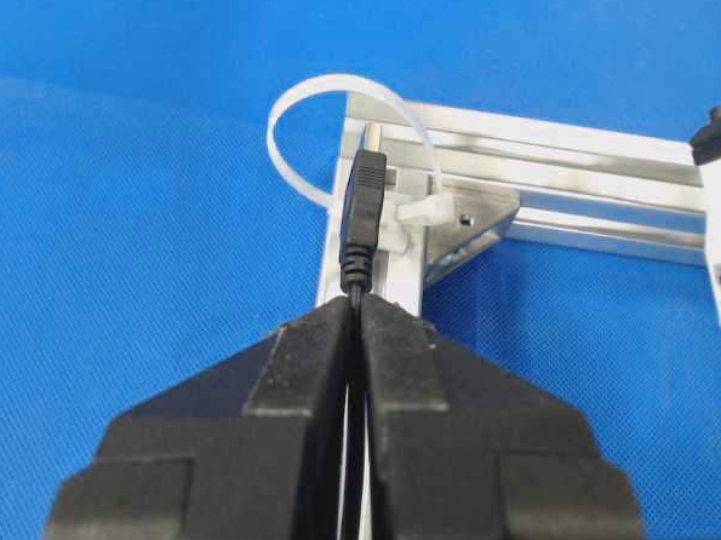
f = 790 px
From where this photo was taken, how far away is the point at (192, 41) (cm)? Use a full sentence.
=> Measured from the camera, the point at (192, 41) is 29.6 cm away.
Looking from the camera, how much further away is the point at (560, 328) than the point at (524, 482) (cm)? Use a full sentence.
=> The front-to-back separation from the point at (524, 482) back to the point at (560, 328) is 17.0 cm.
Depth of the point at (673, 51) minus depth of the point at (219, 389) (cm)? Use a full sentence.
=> The distance from the camera to the point at (673, 51) minus the distance to the point at (219, 389) comes out to 21.9 cm.
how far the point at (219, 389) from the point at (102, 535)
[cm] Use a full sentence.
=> The distance of the point at (219, 389) from the point at (102, 535) is about 3.1 cm.
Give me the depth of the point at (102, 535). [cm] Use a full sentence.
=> The distance from the camera to the point at (102, 535) is 7.1 cm.
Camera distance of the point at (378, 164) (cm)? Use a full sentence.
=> The point at (378, 164) has a depth from the camera of 15.6 cm.
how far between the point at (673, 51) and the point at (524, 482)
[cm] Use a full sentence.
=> Measured point to point, the point at (673, 51) and the point at (524, 482) are 28.5 cm apart.
